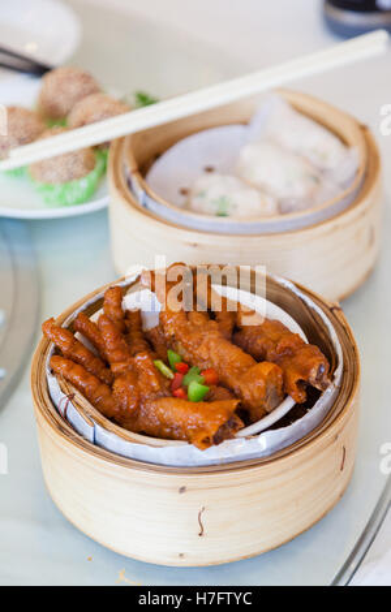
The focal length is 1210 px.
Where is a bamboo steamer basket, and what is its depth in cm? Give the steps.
Pixel: (203, 491)
Edge pixels: (57, 504), (355, 436)
Size in the image = √((355 − 57)² + (504 − 436)²) = 306 px
Real size ≈ 14.3 cm
Depth = focal length × real size / size in the image = 1210 × 14.3 / 306 = 56.5 cm
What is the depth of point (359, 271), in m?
0.747
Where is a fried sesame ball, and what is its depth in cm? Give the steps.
Pixel: (63, 164)
Edge pixels: (30, 171), (95, 158)
Size in the image = √((95 − 30)² + (171 − 158)²) = 66 px
Real size ≈ 4.3 cm
Depth = focal length × real size / size in the image = 1210 × 4.3 / 66 = 78.8 cm
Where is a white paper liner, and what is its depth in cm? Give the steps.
Pixel: (228, 445)
Edge pixels: (69, 422), (340, 380)
Size in the image = √((340 − 69)² + (422 − 380)²) = 274 px
Real size ≈ 12.6 cm
Depth = focal length × real size / size in the image = 1210 × 12.6 / 274 = 55.6 cm
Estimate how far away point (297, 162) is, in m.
0.782
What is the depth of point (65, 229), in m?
0.823
